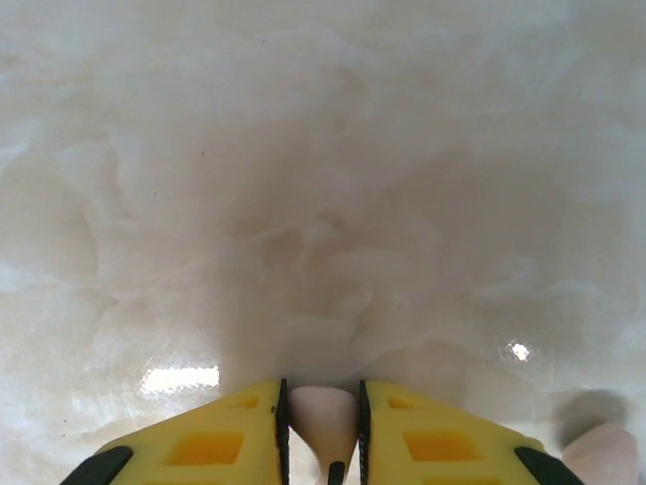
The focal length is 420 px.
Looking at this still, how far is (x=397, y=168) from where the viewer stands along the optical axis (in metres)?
0.08

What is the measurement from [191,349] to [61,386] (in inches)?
1.33

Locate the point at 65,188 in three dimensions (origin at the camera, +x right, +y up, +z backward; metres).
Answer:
(-0.051, 0.011, -0.083)

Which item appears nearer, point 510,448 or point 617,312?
point 510,448

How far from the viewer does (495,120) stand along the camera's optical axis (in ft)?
0.25

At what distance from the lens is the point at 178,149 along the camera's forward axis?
0.08 m

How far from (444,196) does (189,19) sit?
0.06 m

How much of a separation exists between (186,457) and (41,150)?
2.51 inches

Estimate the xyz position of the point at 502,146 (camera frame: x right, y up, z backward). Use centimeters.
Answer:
(3.3, 1.7, -7.7)

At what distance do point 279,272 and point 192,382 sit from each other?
3.4cm

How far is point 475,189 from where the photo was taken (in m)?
0.08

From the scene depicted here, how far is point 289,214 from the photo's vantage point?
82mm

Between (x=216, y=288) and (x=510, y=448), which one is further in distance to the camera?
(x=216, y=288)

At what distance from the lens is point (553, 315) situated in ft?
0.28

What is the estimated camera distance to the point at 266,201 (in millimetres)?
82

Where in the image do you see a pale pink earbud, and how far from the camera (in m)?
(324,427), 0.086 m

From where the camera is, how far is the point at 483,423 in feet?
0.23
